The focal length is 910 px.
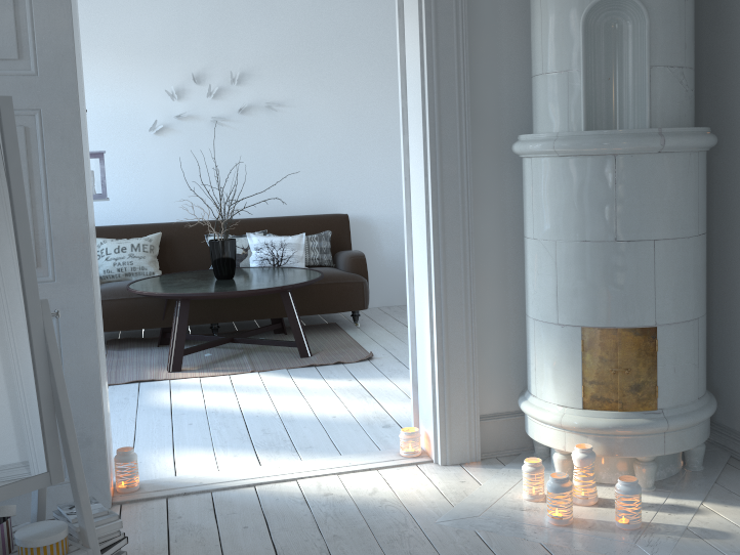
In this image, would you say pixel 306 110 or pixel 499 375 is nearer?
pixel 499 375

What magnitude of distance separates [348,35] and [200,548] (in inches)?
208

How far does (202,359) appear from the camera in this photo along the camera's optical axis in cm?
603

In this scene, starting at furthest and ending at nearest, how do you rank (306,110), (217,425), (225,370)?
(306,110) > (225,370) > (217,425)

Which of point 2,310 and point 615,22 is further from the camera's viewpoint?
point 615,22

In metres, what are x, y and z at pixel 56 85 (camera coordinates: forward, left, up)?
(3.21, 1.09, 0.67)

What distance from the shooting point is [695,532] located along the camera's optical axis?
298 cm

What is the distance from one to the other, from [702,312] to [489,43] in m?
1.36

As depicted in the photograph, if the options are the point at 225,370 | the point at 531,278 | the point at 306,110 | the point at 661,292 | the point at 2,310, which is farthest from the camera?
the point at 306,110

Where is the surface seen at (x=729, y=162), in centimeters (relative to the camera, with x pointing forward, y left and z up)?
(364, -147, 47)

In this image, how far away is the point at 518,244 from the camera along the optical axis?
3781 millimetres

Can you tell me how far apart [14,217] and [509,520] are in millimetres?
1888

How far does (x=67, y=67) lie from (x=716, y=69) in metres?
2.54

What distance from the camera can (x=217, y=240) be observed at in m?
6.20

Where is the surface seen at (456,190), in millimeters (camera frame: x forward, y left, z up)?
(3637, -349, 349)

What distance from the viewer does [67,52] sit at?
127 inches

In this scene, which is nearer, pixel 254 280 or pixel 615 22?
pixel 615 22

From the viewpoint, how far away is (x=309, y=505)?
3.42 meters

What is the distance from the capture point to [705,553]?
9.27 ft

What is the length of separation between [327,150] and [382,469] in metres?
4.24

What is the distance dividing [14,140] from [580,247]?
1.91 m

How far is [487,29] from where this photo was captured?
143 inches

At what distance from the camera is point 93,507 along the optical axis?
9.41 ft
